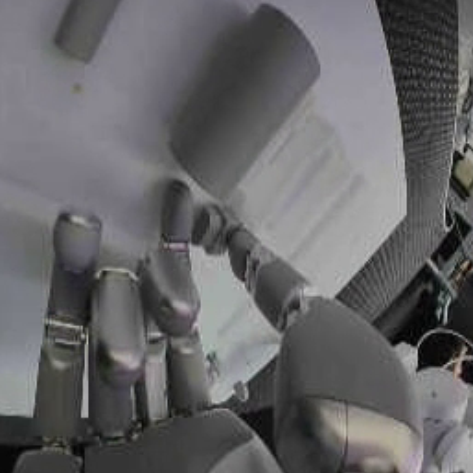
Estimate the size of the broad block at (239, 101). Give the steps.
Actual span ≈ 5.7 cm
Endpoints: (187, 171), (297, 26)
Apparent span = √((297 - 187)² + (171 - 26)²) = 182 px
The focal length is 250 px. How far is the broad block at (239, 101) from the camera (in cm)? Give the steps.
Distance from the camera = focal length · actual span / apparent span = 250 · 5.7 / 182 = 7.8 cm
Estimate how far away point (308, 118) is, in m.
0.12
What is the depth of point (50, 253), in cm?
11.3
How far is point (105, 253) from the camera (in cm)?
12.8
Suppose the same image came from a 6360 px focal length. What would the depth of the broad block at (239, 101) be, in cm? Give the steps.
Distance from the camera = focal length · actual span / apparent span = 6360 · 5.7 / 182 = 199.2 cm
